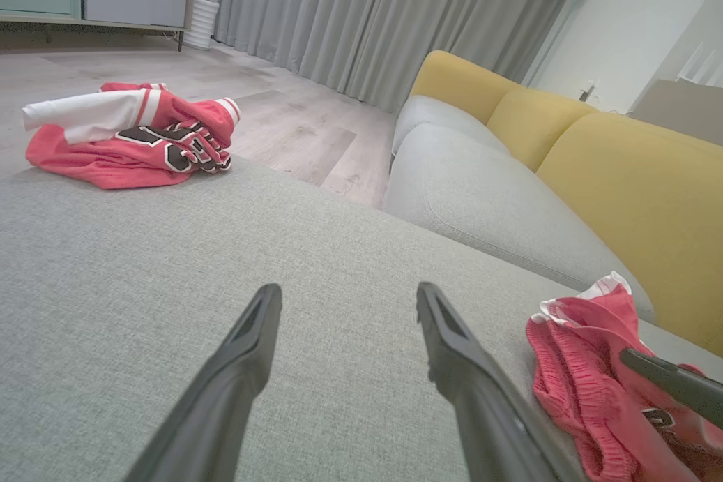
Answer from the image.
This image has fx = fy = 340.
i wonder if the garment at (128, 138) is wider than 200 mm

Nope.

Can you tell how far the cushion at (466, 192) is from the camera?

75.8 cm.

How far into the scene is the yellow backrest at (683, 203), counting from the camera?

77.3 cm.

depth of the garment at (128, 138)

32.6 cm.

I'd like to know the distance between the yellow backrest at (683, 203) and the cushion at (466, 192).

53.0 cm.

